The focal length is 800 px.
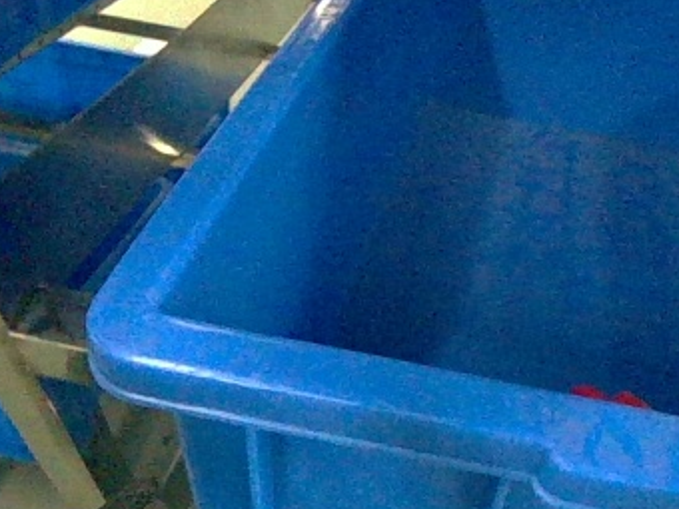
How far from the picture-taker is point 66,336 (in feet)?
1.457

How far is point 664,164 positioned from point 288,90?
40.9cm

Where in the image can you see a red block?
(638, 402)

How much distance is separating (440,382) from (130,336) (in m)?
0.076

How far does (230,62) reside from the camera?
74.3 centimetres

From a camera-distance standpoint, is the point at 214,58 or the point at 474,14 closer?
the point at 474,14

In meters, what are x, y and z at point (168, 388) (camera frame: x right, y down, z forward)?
(-0.040, 0.032, 0.195)

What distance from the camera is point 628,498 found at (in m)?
0.167

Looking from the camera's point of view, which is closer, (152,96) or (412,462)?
(412,462)

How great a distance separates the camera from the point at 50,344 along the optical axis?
0.443 m

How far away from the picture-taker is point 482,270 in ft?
1.662

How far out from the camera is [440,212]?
1.801ft

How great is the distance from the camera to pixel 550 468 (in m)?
0.172

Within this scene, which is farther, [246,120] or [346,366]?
[246,120]

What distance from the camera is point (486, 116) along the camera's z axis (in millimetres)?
645

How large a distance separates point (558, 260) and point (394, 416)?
1.186 feet

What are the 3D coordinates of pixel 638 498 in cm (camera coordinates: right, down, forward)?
(6.5, 5.3, 16.7)

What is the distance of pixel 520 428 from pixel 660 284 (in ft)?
1.201
